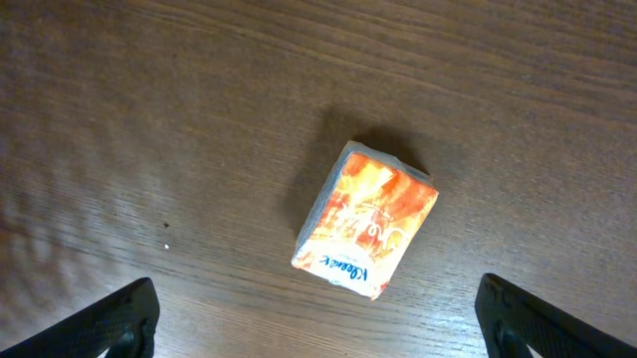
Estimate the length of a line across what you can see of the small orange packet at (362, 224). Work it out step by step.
Actual size ≈ 7.8 cm
Edges: (332, 282), (397, 159)
Size in the image = √((397 - 332)² + (282 - 159)²) = 139 px
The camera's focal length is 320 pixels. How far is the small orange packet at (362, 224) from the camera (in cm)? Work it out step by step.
Distance = focal length × actual size / size in the image = 320 × 7.8 / 139 = 18.0 cm
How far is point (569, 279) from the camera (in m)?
0.19
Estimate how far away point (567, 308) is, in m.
0.20
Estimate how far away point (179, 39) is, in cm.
17.7
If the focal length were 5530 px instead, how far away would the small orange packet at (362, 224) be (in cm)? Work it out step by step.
Distance = focal length × actual size / size in the image = 5530 × 7.8 / 139 = 310.3 cm
